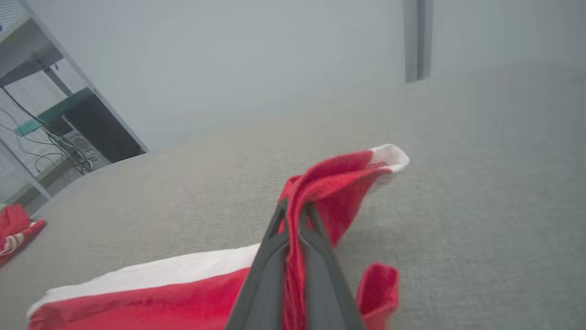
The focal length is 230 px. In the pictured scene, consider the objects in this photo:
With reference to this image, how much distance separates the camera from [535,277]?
0.413ft

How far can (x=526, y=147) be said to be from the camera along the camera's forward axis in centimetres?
19.2

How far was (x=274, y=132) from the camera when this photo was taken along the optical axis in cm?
35.9

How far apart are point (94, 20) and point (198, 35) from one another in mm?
307

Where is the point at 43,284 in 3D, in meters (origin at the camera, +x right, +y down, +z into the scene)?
(-0.303, 0.123, 0.261)

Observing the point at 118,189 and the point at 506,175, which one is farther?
the point at 118,189

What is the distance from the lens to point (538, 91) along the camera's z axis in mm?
247

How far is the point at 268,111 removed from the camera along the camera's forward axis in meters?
0.73

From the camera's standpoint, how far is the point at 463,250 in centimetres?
14.8

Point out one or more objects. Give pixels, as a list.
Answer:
- red cloth (320, 192)

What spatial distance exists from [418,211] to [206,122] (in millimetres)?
774

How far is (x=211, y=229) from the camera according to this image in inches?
9.11

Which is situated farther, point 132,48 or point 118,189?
point 132,48

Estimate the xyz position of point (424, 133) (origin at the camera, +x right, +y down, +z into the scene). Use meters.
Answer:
(0.146, -0.056, 0.245)

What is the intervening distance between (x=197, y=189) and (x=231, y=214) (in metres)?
0.09

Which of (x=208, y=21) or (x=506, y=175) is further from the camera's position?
(x=208, y=21)

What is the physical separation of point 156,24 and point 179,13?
3.10 inches

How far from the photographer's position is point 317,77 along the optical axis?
2.116 ft
